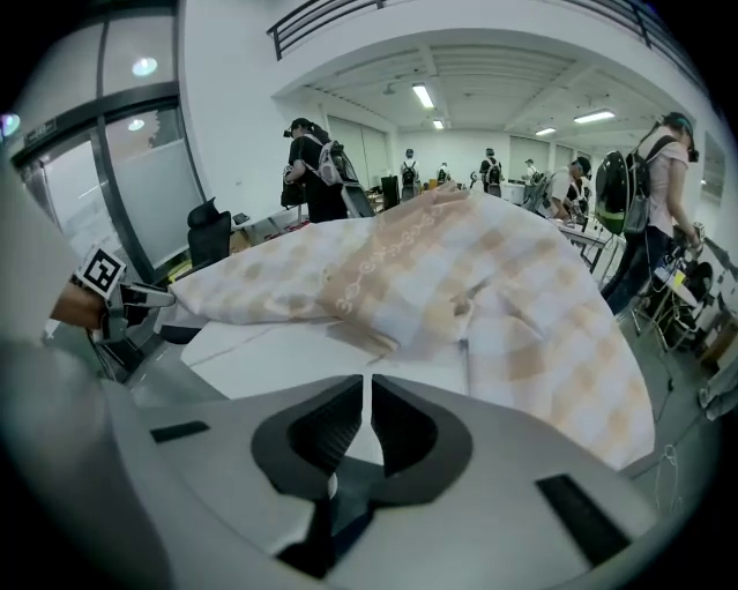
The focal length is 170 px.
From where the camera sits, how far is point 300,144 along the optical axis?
3.535 feet

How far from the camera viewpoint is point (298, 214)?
80.64 inches

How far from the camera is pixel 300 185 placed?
135.0 cm

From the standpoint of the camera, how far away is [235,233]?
4.792ft

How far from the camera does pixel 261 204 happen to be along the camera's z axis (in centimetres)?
183.1

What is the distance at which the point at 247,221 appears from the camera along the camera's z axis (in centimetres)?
159.9

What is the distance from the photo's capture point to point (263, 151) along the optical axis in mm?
1640

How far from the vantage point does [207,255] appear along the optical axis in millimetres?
955

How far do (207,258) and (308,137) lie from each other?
3.996 feet

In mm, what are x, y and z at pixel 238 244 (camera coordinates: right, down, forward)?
(-1318, -515, 1470)

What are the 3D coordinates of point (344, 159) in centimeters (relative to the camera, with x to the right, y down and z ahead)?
(-20.3, -114.3, 123.9)

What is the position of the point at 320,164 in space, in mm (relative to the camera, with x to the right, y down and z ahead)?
(-393, -1065, 1188)

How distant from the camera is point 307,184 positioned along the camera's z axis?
1.327m
